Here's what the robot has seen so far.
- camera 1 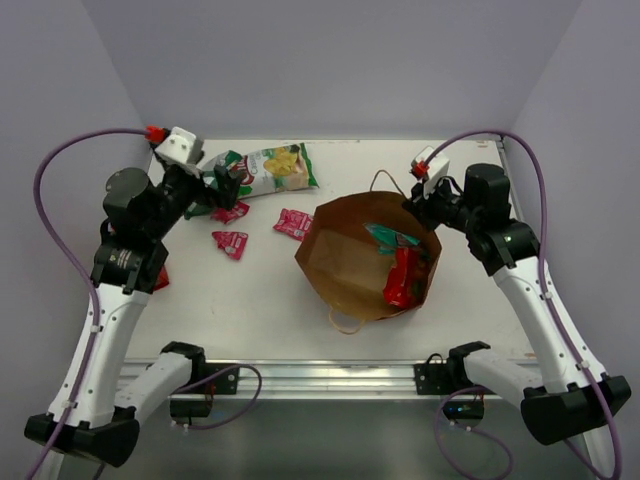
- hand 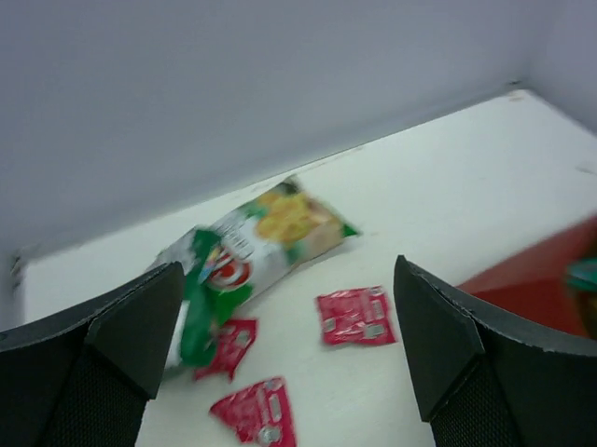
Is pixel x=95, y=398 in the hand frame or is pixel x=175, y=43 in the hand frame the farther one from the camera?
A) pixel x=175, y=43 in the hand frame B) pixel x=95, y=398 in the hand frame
A
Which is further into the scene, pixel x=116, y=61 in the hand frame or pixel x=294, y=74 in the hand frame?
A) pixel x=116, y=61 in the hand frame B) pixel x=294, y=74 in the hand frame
B
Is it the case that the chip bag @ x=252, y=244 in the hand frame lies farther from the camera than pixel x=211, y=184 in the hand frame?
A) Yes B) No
B
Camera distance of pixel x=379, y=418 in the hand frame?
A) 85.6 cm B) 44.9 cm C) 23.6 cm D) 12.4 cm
B
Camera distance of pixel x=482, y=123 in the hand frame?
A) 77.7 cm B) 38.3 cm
A
